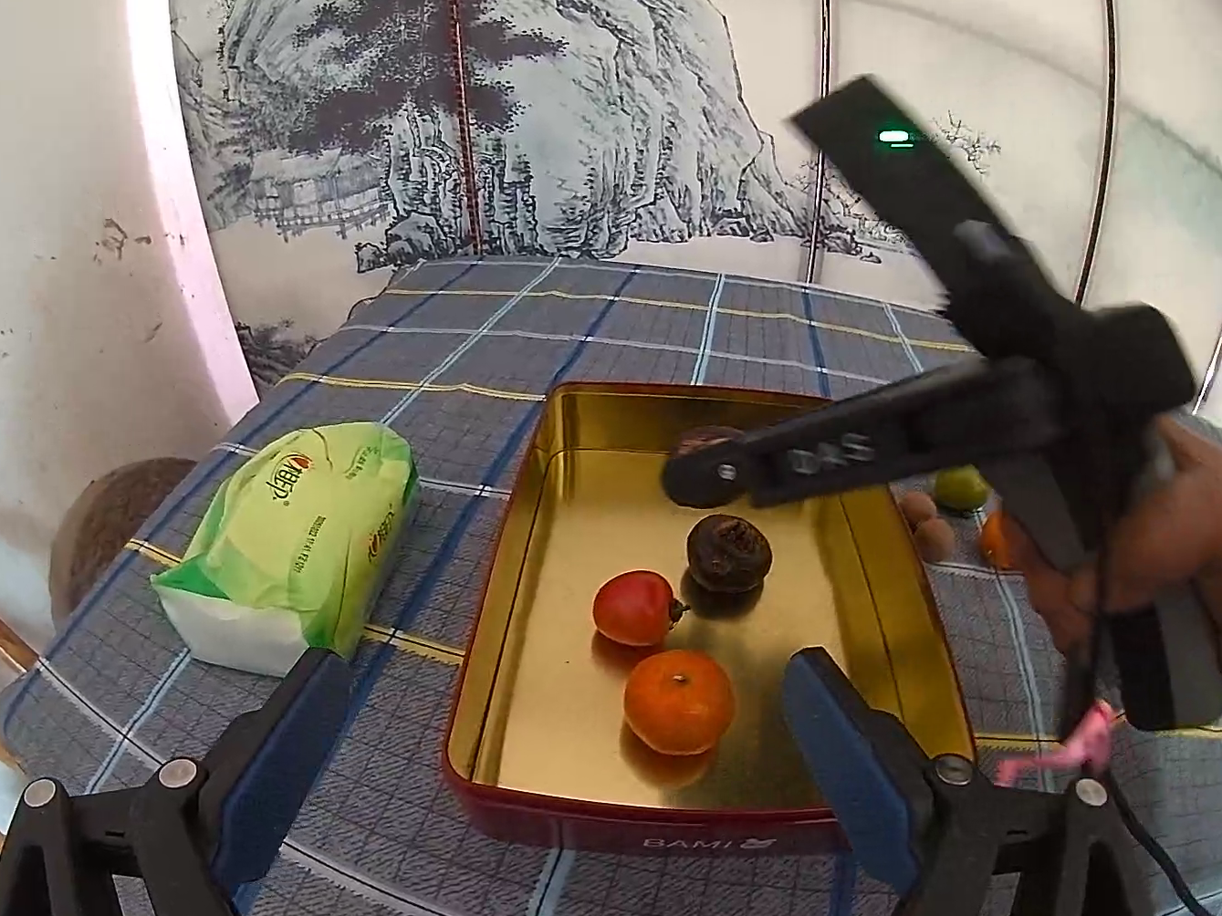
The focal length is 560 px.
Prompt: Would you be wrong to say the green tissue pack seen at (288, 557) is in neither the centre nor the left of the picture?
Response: Yes.

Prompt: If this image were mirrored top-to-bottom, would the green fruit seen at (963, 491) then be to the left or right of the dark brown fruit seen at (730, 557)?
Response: Right.

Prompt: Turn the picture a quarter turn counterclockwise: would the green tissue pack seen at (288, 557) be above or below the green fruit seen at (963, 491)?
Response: Below.

